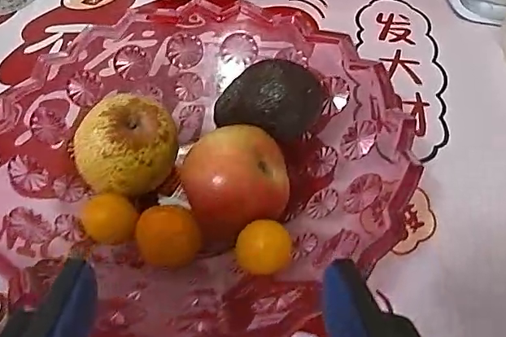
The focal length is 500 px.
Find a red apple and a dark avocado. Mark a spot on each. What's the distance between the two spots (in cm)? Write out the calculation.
Red apple: at (231, 175), depth: about 28.1 cm
Dark avocado: at (281, 98), depth: about 31.2 cm
Difference in the image plane: about 5.7 cm
Depth difference = 31.2 - 28.1 = 3.1 cm
Straight-line distance = sqrt(difference in the image plane^2 + depth difference^2) = sqrt(5.7^2 + 3.1^2) = 6.5 cm
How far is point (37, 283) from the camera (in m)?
0.24
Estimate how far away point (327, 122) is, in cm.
33.6
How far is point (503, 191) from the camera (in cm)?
32.1
